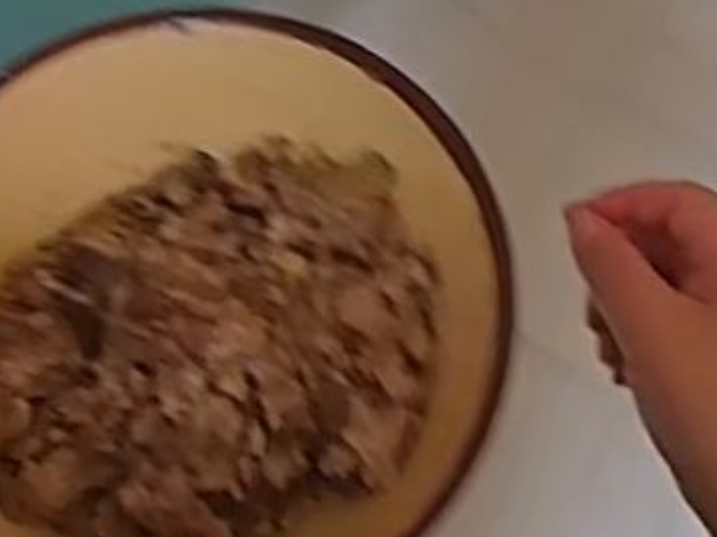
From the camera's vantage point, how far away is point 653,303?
1.297 ft

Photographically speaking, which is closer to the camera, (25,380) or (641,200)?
(25,380)

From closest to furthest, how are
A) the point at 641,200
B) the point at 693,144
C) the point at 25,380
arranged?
1. the point at 25,380
2. the point at 641,200
3. the point at 693,144

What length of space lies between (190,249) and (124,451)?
64mm

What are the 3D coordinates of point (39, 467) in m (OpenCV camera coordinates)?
(-0.094, 0.058, 0.371)

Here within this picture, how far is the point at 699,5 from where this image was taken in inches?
61.91

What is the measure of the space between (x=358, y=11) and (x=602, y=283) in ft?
3.737

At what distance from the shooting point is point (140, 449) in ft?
1.204

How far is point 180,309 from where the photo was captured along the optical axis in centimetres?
37.6

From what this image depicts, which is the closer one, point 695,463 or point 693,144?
point 695,463

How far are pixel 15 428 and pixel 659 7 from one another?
1.356 m

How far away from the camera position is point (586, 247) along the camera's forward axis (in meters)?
0.417

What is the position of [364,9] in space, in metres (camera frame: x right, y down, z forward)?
(0.007, -0.318, 1.506)

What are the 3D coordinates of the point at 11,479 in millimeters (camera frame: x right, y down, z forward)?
(-101, 61, 370)

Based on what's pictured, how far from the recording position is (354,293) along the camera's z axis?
37.8 centimetres

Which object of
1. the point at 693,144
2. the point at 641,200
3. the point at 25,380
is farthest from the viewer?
the point at 693,144

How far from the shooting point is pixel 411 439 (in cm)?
36.5

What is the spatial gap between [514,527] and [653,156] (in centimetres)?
55.1

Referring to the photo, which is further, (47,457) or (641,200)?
(641,200)

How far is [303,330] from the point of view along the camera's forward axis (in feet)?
1.244

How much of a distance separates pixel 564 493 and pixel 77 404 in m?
1.045

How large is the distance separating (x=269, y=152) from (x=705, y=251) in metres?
0.145

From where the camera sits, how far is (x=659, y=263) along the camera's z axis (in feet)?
1.375
